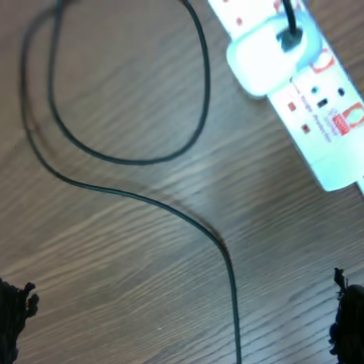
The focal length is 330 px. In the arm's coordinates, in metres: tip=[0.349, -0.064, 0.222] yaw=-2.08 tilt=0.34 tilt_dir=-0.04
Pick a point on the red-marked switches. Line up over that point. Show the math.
Red-marked switches: at (346, 116)
Where the gripper would land: (222, 186)
Offset right in the picture ≈ 0.103 m
Offset up in the picture ≈ 0.066 m
Picture right, in the arm's axes = (cos(yaw), sin(yaw)) = (cos(-2.08), sin(-2.08)) = (-0.487, -0.873)
Picture up, in the arm's axes = (-sin(yaw), cos(yaw)) = (0.873, -0.487)
Move = offset right × picture right + offset up × picture up = 0.103 × (-0.487, -0.873) + 0.066 × (0.873, -0.487) = (0.007, -0.122) m
Goal = tip + move = (0.349, -0.064) + (0.007, -0.122) = (0.356, -0.186) m
Distance to move = √(0.007² + (-0.122)²) = 0.122 m
Lined up to begin with (within 0.02 m)? 0.122 ≥ 0.02, so no
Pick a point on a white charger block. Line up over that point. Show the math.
White charger block: at (261, 55)
Where the gripper would land: (222, 186)
Offset right in the picture ≈ 0.030 m
Offset up in the picture ≈ 0.110 m
Picture right, in the arm's axes = (cos(yaw), sin(yaw)) = (cos(-2.08), sin(-2.08)) = (-0.487, -0.873)
Picture up, in the arm's axes = (-sin(yaw), cos(yaw)) = (0.873, -0.487)
Move = offset right × picture right + offset up × picture up = 0.030 × (-0.487, -0.873) + 0.110 × (0.873, -0.487) = (0.081, -0.080) m
Goal = tip + move = (0.349, -0.064) + (0.081, -0.080) = (0.430, -0.144) m
Distance to move = √(0.081² + (-0.080)²) = 0.114 m
Lined up to begin with (within 0.02 m)? 0.114 ≥ 0.02, so no
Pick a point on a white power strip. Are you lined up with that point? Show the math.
White power strip: at (319, 111)
Where the gripper would land: (222, 186)
Offset right in the picture ≈ 0.081 m
Offset up in the picture ≈ 0.070 m
Picture right, in the arm's axes = (cos(yaw), sin(yaw)) = (cos(-2.08), sin(-2.08)) = (-0.487, -0.873)
Picture up, in the arm's axes = (-sin(yaw), cos(yaw)) = (0.873, -0.487)
Move = offset right × picture right + offset up × picture up = 0.081 × (-0.487, -0.873) + 0.070 × (0.873, -0.487) = (0.022, -0.105) m
Goal = tip + move = (0.349, -0.064) + (0.022, -0.105) = (0.371, -0.169) m
Distance to move = √(0.022² + (-0.105)²) = 0.107 m
Lined up (within 0.02 m)? 0.107 ≥ 0.02, so no
